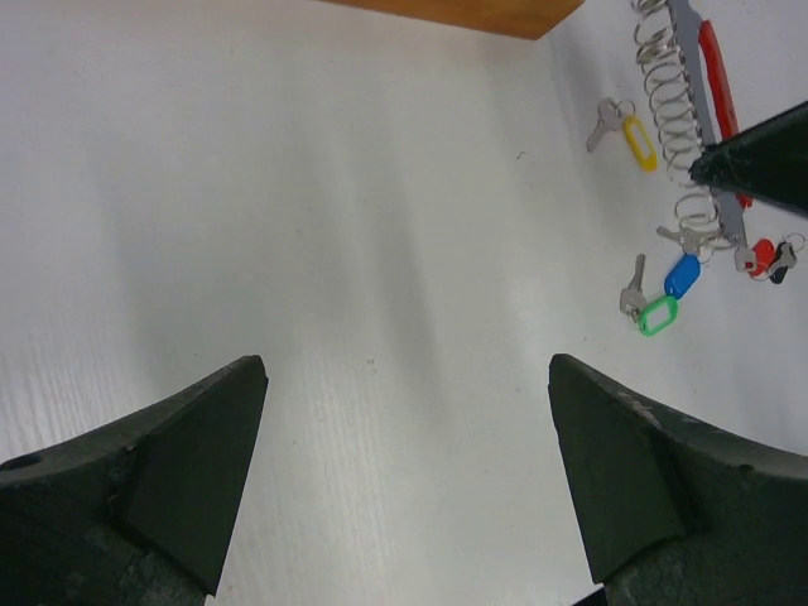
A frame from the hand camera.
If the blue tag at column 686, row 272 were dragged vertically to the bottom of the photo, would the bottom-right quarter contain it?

yes

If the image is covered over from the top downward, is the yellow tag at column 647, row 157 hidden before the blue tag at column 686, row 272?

yes

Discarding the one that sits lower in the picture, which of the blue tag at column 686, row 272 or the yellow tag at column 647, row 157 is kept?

the yellow tag

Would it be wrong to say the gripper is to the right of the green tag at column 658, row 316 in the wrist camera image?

yes

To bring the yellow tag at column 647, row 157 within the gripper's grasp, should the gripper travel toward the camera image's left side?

no

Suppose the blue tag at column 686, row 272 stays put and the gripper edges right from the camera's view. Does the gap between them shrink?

yes

